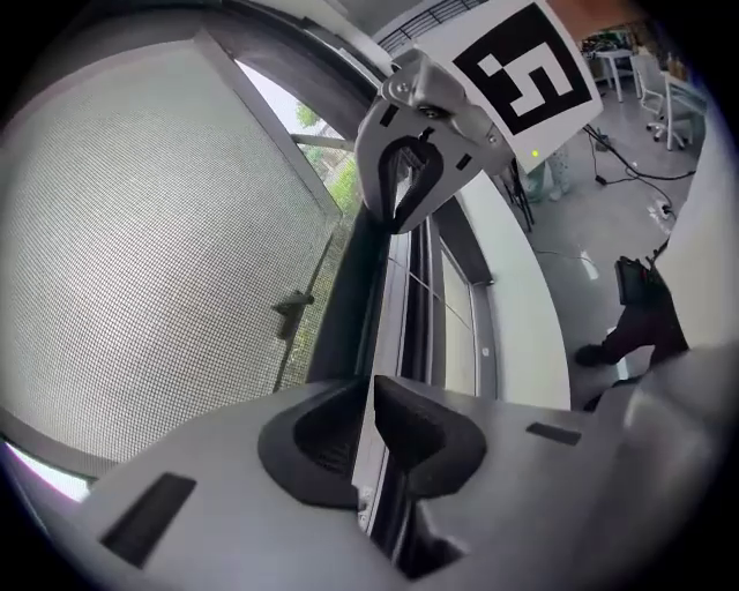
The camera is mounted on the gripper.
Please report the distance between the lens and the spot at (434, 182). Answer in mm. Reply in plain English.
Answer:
The camera's distance to the spot at (434, 182) comes out to 123 mm.
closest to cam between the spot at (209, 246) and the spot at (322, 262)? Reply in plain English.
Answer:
In the comparison between the spot at (209, 246) and the spot at (322, 262), the closer to the camera is the spot at (209, 246).
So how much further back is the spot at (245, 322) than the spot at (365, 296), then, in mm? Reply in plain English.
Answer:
The camera's distance to the spot at (245, 322) is greater than its distance to the spot at (365, 296) by 169 mm.
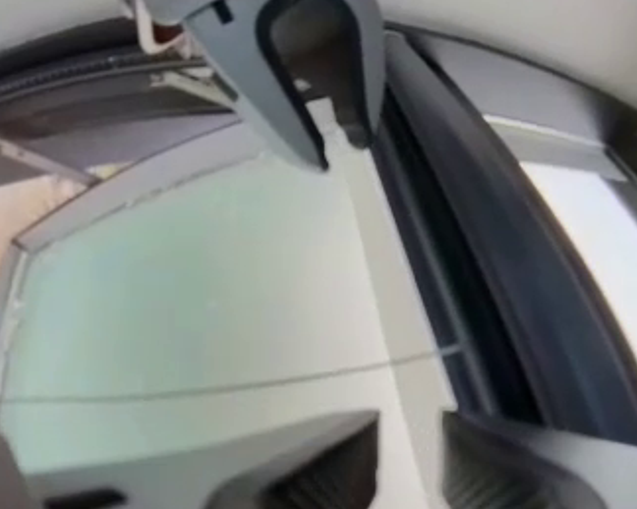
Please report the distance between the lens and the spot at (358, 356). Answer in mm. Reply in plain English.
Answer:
The camera's distance to the spot at (358, 356) comes out to 254 mm.
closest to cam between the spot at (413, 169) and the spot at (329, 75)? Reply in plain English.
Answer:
In the comparison between the spot at (413, 169) and the spot at (329, 75), the closer to the camera is the spot at (329, 75).
